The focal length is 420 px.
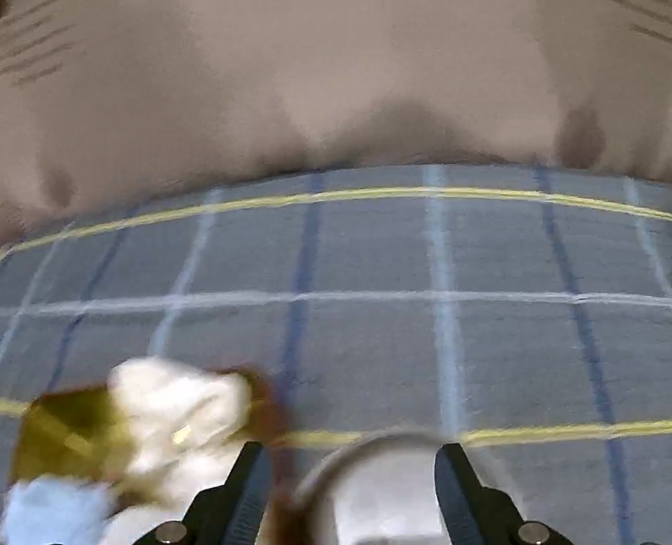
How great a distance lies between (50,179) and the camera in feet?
1.32

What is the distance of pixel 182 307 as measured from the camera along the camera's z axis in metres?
0.32

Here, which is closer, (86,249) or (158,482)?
(158,482)

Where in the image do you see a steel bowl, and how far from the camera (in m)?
(386, 544), 0.150 m

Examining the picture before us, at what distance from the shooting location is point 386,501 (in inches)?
6.45

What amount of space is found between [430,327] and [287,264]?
124 millimetres

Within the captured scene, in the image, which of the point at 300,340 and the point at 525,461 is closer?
the point at 525,461

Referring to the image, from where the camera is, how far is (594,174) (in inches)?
13.85

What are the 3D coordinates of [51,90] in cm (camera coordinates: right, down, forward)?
(-27.3, -18.9, 31.1)

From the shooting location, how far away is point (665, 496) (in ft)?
0.55

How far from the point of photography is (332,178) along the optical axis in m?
0.38

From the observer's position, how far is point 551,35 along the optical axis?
10.74 inches

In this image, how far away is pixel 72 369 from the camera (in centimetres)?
28.6

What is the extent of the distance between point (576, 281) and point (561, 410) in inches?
4.53

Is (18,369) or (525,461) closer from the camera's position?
(525,461)

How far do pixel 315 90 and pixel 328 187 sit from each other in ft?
0.30

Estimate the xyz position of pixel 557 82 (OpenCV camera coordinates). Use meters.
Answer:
(0.188, -0.174, 0.303)

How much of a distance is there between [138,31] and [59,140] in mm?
165
